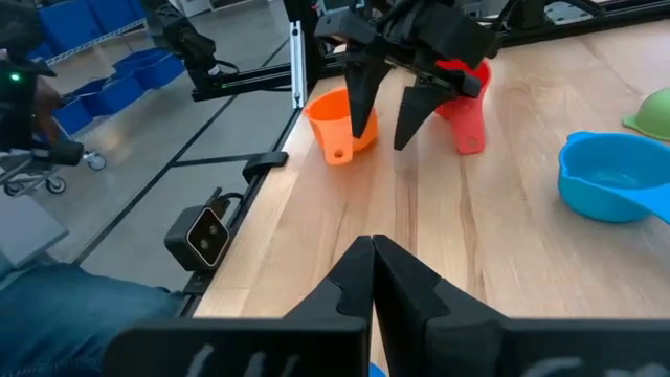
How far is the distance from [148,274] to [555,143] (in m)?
1.632

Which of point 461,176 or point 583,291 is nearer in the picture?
point 583,291

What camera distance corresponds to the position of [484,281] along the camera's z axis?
0.238 meters

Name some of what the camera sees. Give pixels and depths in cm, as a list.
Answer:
- red cup [468,117]: 35.7 cm

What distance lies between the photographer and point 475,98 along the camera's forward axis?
0.351m

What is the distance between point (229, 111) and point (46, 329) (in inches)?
99.28

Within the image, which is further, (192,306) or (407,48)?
(407,48)

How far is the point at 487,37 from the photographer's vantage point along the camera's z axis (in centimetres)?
27.2

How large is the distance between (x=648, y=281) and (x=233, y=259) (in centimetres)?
30.9

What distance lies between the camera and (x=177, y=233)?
0.286 m

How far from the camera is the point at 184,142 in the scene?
2559mm

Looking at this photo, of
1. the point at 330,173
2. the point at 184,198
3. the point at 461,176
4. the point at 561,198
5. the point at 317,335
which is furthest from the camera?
the point at 184,198

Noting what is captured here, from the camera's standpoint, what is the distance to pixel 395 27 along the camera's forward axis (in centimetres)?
30.3

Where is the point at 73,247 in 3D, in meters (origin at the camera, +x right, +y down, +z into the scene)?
(-1.422, 0.309, 1.823)

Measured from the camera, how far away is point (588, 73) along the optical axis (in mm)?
414

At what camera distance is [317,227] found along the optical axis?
32.1cm

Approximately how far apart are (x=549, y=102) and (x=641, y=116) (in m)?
0.091

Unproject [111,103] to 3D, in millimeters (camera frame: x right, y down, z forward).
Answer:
(-1705, -663, 2555)
